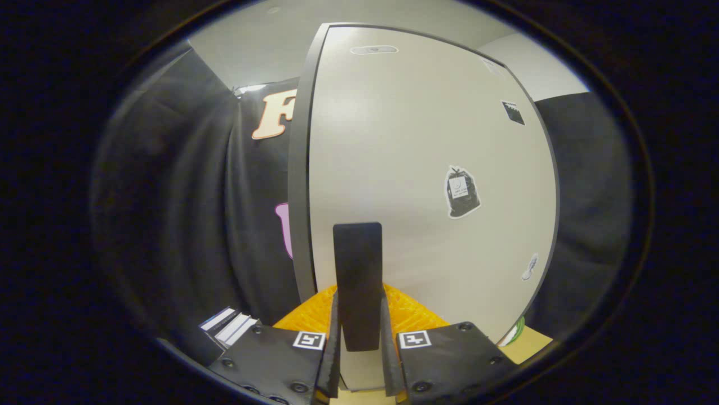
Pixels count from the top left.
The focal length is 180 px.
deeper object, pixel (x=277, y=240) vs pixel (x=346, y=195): Pixel (x=277, y=240)
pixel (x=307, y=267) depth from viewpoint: 129 mm
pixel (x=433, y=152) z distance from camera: 138 mm
